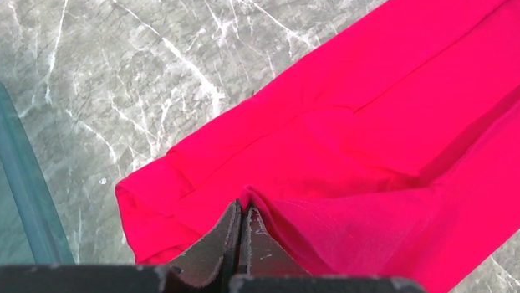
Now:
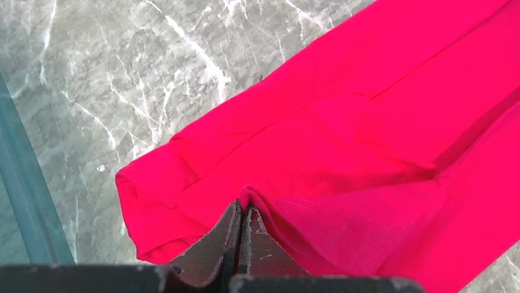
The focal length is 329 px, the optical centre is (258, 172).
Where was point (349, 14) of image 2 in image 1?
[335, 32]
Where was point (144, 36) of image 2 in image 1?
[142, 57]
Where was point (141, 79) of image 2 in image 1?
[140, 96]
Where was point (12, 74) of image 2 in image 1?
[19, 96]
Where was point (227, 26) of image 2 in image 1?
[220, 46]
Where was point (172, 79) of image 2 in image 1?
[169, 97]
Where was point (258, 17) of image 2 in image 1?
[249, 37]
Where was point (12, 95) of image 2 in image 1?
[20, 115]
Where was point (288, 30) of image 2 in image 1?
[278, 48]
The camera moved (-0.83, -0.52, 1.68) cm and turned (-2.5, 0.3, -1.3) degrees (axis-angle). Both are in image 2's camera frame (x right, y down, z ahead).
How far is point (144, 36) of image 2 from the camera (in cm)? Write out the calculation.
Match in image 1: (142, 57)
Lens distortion: small
Without the rotation = (142, 57) rotated by (2.5, -0.3, 1.3) degrees = (141, 38)
Shift in x = 141 - 144 = -3 px, too small to triangulate
Depth by eye ≈ 33.9 cm
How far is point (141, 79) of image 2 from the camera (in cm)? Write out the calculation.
Match in image 1: (140, 96)
Lens distortion: small
Without the rotation = (140, 96) rotated by (2.5, -0.3, 1.3) degrees = (139, 78)
Shift in x = 139 - 141 = -2 px, too small to triangulate
Depth by eye ≈ 32.8 cm
